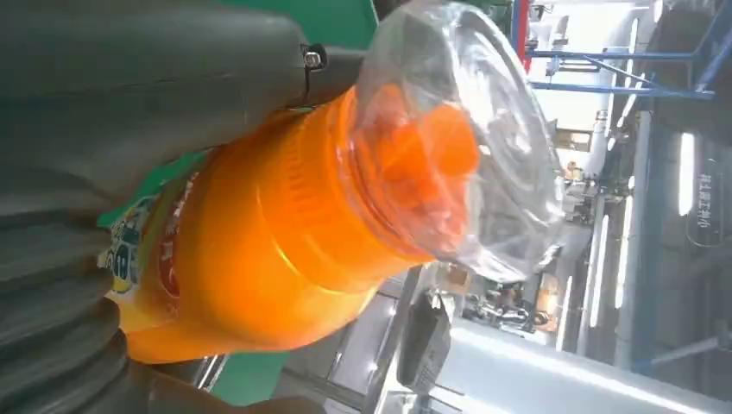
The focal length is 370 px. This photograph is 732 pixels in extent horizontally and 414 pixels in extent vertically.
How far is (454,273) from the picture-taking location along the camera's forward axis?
1.721 meters
